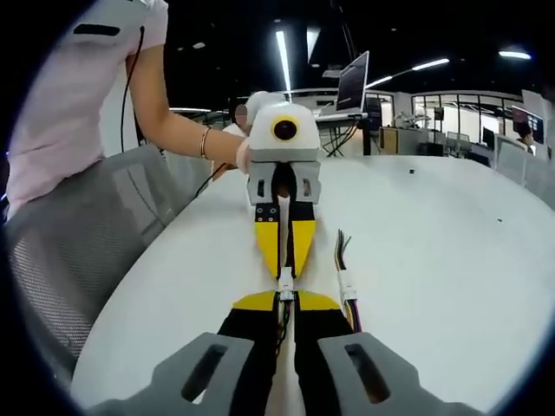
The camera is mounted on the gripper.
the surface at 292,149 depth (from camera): 15cm
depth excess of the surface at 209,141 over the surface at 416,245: 11cm
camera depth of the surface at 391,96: 423cm
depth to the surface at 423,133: 351cm
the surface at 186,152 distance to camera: 28cm
